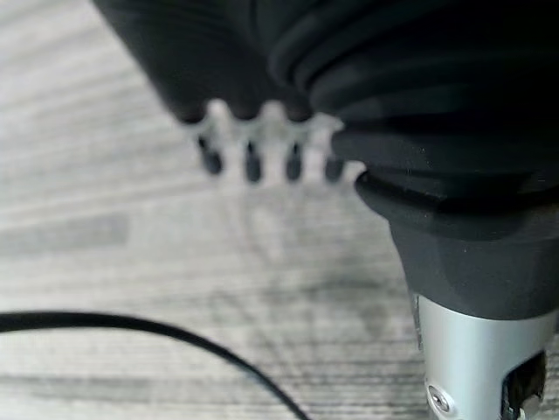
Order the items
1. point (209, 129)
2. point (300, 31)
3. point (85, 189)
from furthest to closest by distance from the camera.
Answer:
1. point (85, 189)
2. point (209, 129)
3. point (300, 31)

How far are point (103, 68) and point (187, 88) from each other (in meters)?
0.370

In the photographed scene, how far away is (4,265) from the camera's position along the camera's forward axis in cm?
33.2

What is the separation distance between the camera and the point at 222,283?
27.3 cm

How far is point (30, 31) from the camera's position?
1.315 ft

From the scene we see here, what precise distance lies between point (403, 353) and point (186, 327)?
0.201m

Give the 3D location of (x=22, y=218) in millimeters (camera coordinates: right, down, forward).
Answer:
(-330, -9, 342)

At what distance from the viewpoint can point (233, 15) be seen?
6.9 centimetres

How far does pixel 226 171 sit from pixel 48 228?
233 mm

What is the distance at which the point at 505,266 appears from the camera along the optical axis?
7.1 cm

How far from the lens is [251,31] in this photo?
0.230 ft

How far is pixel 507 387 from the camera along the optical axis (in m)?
0.093

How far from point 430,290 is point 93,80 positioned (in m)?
0.458

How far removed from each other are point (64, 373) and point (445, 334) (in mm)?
364

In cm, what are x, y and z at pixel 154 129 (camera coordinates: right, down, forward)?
(-15.8, -11.6, 33.0)

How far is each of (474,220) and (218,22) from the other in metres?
0.080

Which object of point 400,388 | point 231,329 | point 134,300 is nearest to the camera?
point 400,388

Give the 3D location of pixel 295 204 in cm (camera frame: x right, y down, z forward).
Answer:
(1.0, -2.2, 27.5)

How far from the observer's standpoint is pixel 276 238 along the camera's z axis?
271 mm

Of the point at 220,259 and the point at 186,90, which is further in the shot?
the point at 220,259

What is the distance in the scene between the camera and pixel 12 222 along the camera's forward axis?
34.3cm

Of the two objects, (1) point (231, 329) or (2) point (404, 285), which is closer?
(2) point (404, 285)

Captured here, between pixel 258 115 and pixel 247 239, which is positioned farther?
pixel 247 239
